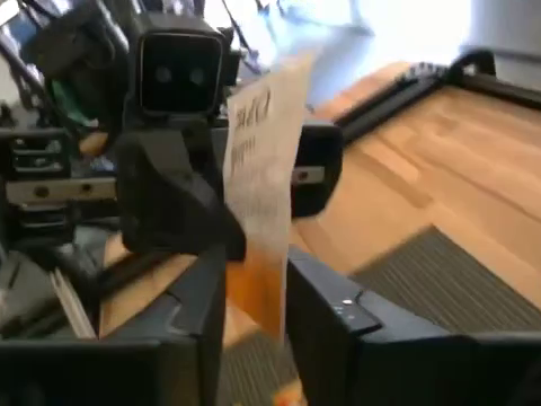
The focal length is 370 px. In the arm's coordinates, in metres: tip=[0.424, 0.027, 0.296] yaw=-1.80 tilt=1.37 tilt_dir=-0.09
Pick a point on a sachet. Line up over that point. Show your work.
Sachet: pixel (262, 169)
Going straight down, the gripper lands at: (266, 275)
Error right in the picture ~ 0.013 m
Error up in the picture ~ 0.015 m
Picture right, in the arm's axes = (cos(yaw), sin(yaw)) = (cos(-1.80), sin(-1.80)) = (-0.227, -0.974)
Picture up, in the arm's axes = (-sin(yaw), cos(yaw)) = (0.974, -0.227)
Move = error right * picture right + error up * picture up = 0.013 * (-0.227, -0.974) + 0.015 * (0.974, -0.227) = (0.012, -0.016) m
Target = tip + move = (0.424, 0.027) + (0.012, -0.016) = (0.436, 0.011) m
Length of the move = sqrt(0.012**2 + (-0.016)**2) = 0.02000 m
Lined up already (within 0.02 m)? 0.02000 >= 0.02, so no
